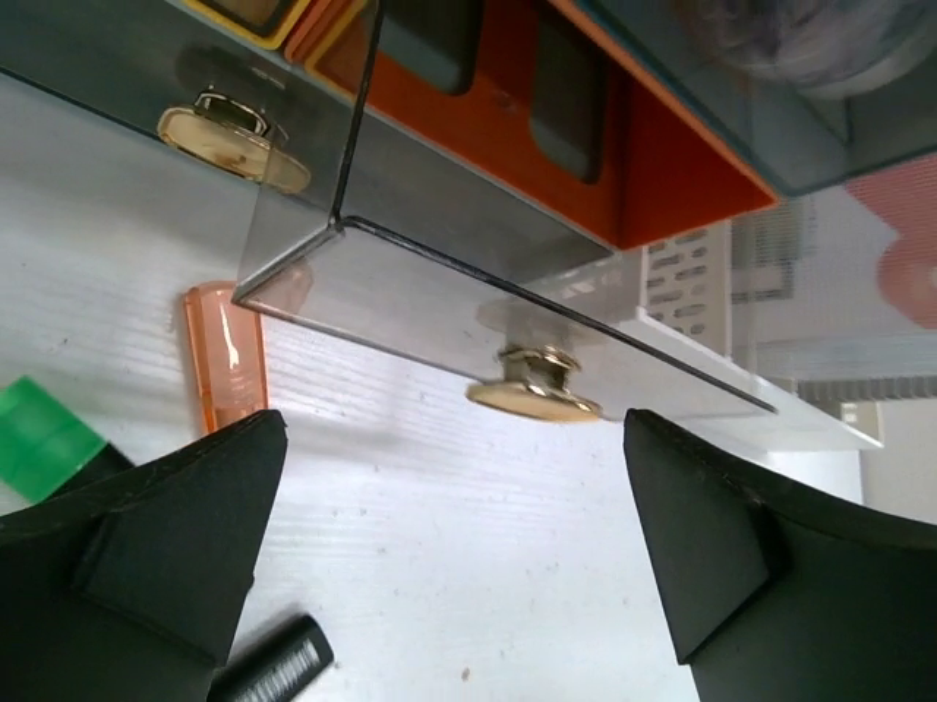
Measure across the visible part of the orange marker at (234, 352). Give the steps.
Actual span ≈ 2.6 cm
Edge pixels: (190, 361), (263, 348)
Span in pixels = √((263 − 190)² + (361 − 348)²) = 74 px
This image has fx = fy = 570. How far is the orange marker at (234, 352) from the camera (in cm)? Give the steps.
Distance from the camera = focal length × actual span ÷ span in pixels = 570 × 2.6 ÷ 74 = 20.0 cm
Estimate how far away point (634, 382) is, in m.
0.18
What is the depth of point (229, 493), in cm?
11.8
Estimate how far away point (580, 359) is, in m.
0.16
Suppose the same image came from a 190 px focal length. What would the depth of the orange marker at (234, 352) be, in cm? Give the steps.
Distance from the camera = focal length × actual span ÷ span in pixels = 190 × 2.6 ÷ 74 = 6.7 cm
